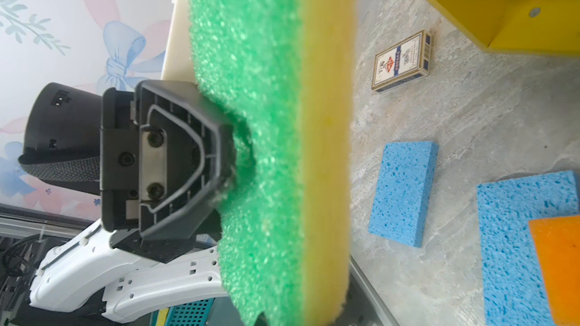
Q1. teleop here, will the light blue sponge seen at <399, 214> fit between the pads at 100 millimeters open? True or false?
A1. true

Q2. What's the physical length of the light blue sponge seen at <399, 214>?
A2. Around 118 millimeters, longest side.

Q3. Say the depth of the light blue sponge seen at <399, 214>.
A3. 375 millimeters or so.

